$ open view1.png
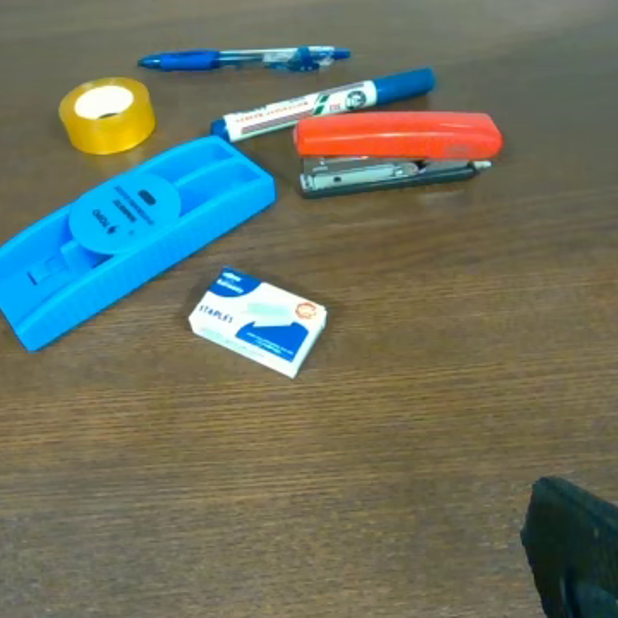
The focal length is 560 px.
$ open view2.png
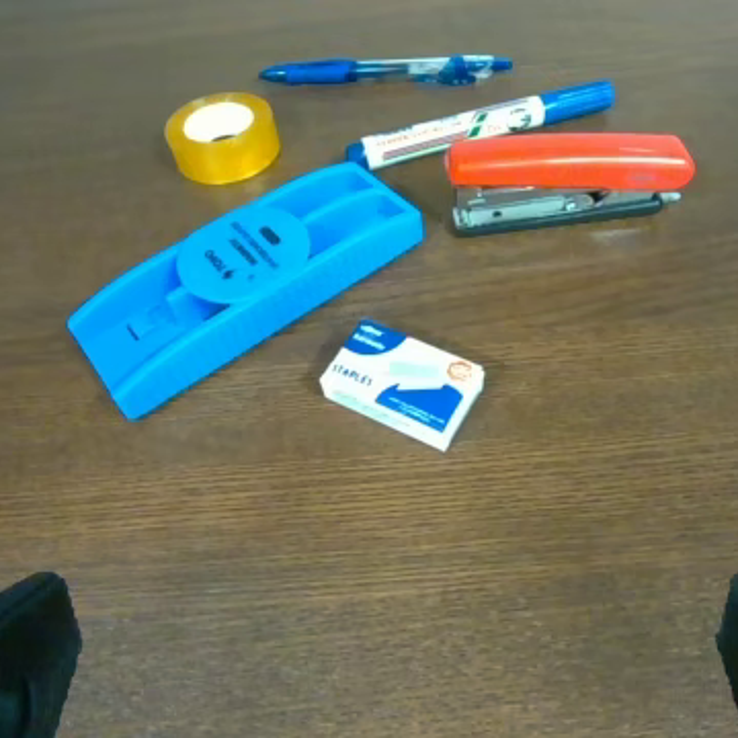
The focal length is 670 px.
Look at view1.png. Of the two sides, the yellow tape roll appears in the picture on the left.
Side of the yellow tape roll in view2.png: left.
